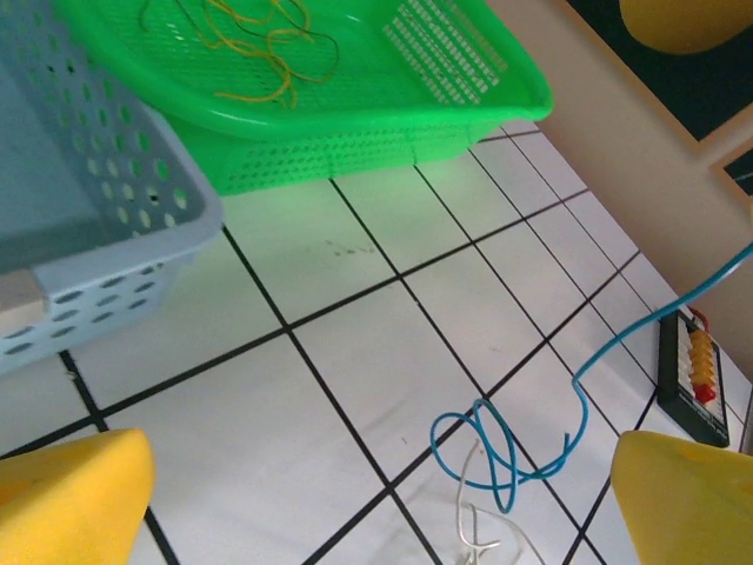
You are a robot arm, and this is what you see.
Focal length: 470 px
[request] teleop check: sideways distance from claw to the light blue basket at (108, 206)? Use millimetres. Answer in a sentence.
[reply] The TCP must translate sideways to align with the light blue basket at (108, 206), by 130mm to the left.
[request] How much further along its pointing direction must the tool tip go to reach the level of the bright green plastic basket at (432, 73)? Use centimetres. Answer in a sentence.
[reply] The approach depth from the fingertips to the bright green plastic basket at (432, 73) is about 44.1cm.
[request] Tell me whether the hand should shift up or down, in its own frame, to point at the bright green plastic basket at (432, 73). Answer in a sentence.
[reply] To aim directly at the bright green plastic basket at (432, 73), the end effector must shift, in its own frame, up.
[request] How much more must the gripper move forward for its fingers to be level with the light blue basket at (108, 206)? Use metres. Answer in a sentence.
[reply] Ignoring sideways offset, the light blue basket at (108, 206) is ahead of the fingertips along the gripper's axis by 0.146m.
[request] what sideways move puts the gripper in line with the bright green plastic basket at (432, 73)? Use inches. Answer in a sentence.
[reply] The side-to-side move that centers the gripper on the bright green plastic basket at (432, 73) is 2.1in to the right.
